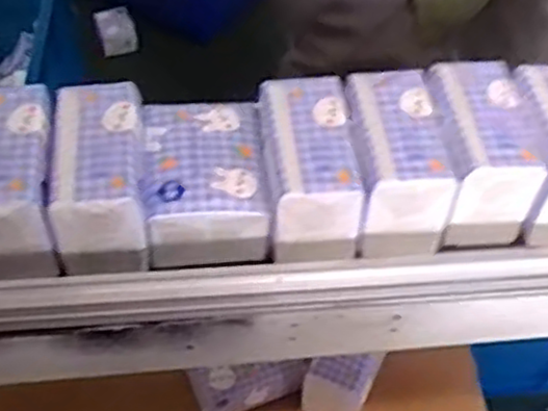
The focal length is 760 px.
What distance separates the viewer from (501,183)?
0.55m

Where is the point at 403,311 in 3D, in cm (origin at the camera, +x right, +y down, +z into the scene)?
(9.9, 8.1, 58.3)

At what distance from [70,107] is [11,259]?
0.391 ft

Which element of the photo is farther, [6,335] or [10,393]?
[10,393]

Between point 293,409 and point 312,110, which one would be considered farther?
point 293,409

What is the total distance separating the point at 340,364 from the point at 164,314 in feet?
1.11

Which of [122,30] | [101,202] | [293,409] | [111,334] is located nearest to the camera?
[101,202]

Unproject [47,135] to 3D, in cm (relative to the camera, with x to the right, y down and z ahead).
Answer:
(-16.4, -5.0, 55.0)

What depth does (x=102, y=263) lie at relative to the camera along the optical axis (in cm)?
55.5

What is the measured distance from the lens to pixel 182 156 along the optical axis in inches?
22.49

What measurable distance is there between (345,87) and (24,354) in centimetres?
31.9

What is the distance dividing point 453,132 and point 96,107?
268 millimetres

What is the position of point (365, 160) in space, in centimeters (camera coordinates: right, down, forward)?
(6.6, -3.2, 55.1)

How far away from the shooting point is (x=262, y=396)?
0.86 m

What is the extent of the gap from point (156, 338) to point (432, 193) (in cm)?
23.2

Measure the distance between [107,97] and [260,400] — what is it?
17.05 inches

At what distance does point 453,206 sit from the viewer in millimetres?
563

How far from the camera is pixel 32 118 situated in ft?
1.83

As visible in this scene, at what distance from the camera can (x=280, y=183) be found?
53.0 centimetres

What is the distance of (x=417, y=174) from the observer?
53.9 cm

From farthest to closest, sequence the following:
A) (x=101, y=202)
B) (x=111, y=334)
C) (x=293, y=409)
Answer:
(x=293, y=409) → (x=111, y=334) → (x=101, y=202)

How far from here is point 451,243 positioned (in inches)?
23.57

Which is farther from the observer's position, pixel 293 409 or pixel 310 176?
pixel 293 409
